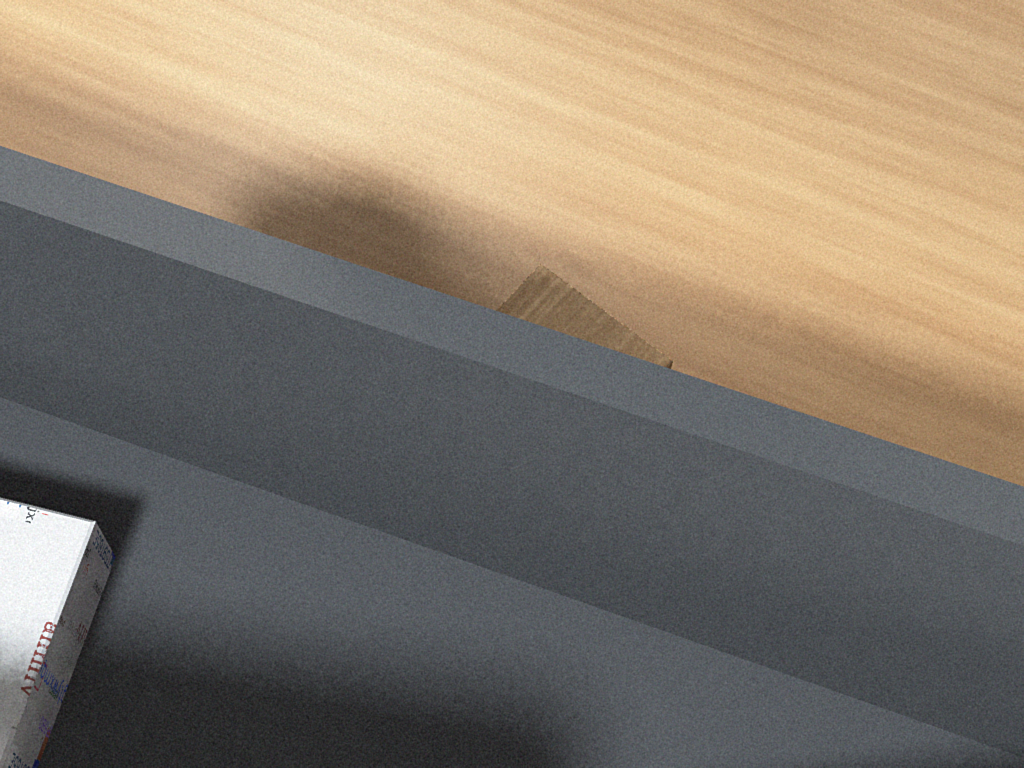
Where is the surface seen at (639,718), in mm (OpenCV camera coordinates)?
(31, 81, 410)

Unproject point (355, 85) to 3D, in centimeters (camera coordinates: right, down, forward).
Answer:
(-4.5, -8.7, 48.9)

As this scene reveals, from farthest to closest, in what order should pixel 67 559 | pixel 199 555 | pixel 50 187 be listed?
pixel 199 555, pixel 67 559, pixel 50 187

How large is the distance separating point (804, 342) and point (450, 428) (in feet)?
0.464

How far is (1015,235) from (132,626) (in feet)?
0.863

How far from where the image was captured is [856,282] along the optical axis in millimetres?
467

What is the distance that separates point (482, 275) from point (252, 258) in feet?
0.469

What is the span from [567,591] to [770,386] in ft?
0.271

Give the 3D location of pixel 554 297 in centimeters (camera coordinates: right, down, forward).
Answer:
(1.0, -2.1, 41.5)

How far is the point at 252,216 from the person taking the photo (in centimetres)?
47.0

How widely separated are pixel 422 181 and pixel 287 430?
0.114 meters

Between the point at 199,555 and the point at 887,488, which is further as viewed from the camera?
the point at 199,555

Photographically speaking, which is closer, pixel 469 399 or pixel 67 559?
pixel 469 399

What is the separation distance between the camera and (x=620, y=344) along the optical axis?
410 mm

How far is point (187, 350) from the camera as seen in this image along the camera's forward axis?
0.366 metres

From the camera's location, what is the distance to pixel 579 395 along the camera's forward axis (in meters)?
0.317

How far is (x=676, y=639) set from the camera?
41.9 centimetres

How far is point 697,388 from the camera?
0.318 m

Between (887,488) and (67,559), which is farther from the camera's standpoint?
(67,559)

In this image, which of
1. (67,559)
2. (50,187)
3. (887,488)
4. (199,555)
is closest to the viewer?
(887,488)

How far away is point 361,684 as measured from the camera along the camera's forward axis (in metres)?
0.411

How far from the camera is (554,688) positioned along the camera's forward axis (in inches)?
16.24

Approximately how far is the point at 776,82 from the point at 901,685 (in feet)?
0.618
